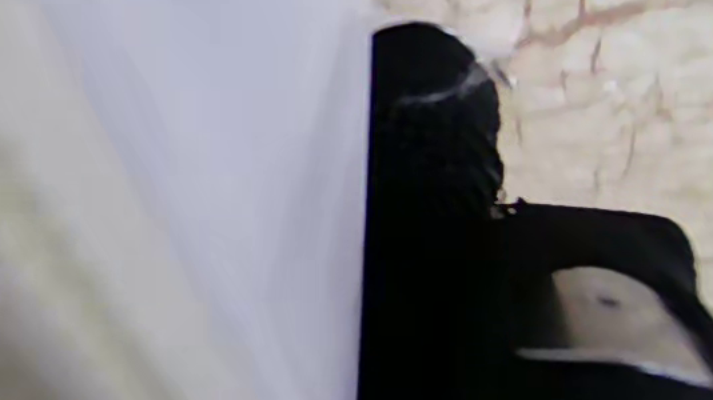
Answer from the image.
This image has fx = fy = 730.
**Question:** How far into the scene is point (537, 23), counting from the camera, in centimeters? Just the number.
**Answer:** 20.5

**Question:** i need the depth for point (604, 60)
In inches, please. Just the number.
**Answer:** 8.5

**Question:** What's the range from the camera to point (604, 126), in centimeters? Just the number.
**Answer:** 24.1

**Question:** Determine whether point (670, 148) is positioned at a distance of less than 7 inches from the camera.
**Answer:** no

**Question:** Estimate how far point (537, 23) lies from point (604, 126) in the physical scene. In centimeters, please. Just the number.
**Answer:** 5.1

